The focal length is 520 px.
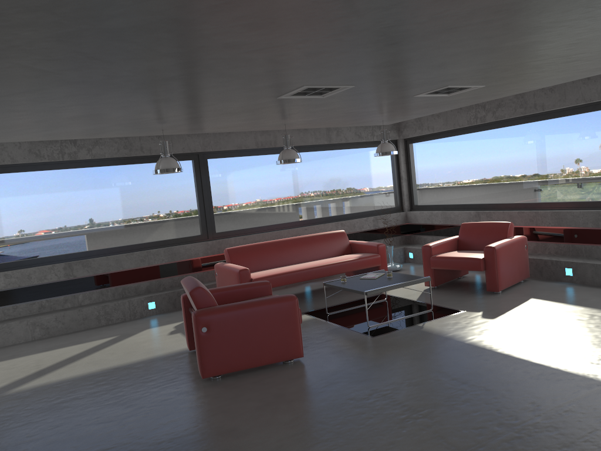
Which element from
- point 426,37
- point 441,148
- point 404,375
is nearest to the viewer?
point 426,37

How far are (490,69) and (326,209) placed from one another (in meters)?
5.42

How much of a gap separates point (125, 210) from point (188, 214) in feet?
3.32

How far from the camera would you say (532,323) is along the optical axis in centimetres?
563

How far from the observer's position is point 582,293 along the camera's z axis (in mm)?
6636

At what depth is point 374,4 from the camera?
8.87 ft

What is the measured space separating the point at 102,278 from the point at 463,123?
6.52 m

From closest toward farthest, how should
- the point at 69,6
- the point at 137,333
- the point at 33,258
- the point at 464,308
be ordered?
the point at 69,6 → the point at 464,308 → the point at 137,333 → the point at 33,258

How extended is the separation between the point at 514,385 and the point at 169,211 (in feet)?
19.8

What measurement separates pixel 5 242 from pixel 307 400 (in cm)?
543

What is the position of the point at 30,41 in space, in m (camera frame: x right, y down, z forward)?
(-1.41, -0.96, 2.71)

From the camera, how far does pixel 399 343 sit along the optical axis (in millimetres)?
5430

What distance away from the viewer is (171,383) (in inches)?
196

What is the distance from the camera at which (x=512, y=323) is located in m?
5.70

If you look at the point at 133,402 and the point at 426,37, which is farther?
the point at 133,402

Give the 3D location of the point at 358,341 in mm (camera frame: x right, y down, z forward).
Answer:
(634, 1259, 5651)

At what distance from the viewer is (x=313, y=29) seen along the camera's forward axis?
303 centimetres

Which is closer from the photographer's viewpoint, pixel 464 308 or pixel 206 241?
pixel 464 308

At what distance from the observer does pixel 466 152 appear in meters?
9.39

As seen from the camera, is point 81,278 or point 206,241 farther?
point 206,241

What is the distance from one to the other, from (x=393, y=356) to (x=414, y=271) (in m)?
4.39

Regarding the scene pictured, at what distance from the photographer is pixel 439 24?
10.5 ft

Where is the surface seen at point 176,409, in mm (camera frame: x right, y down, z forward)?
(-1031, 1535, 4342)
